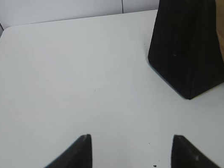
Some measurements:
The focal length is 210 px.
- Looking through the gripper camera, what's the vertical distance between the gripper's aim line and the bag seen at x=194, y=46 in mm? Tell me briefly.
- Nudge it 28 mm up.
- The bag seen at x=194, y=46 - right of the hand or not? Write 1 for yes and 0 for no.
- 1
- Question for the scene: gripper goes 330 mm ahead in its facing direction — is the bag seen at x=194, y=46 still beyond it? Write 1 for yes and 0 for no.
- 0
